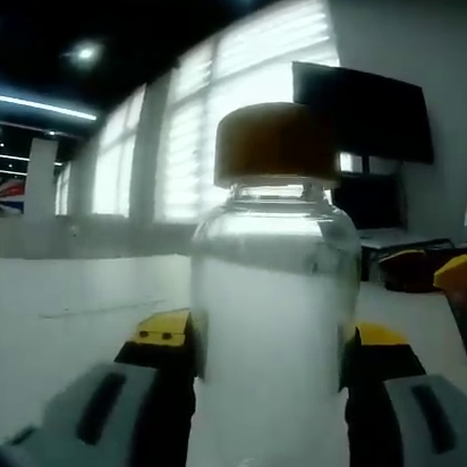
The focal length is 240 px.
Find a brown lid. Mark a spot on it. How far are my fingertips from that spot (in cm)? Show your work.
Where the fingertips would meet: pixel (264, 308), depth ≈ 12.4 cm
Brown lid: pixel (264, 138), depth ≈ 7.4 cm
Ahead = object depth − fingertip depth = 7.4 − 12.4 = -5.0 cm
Right of the fingertips ≈ 0.1 cm
Down from the fingertips ≈ -7.5 cm
Straight-line distance = √(ahead² + right² + down²) = √((-5.0)² + 0.1² + (-7.5)²) = 9.0 cm
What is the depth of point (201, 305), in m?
0.08
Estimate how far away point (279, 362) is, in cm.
6.8
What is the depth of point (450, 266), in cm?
13.6
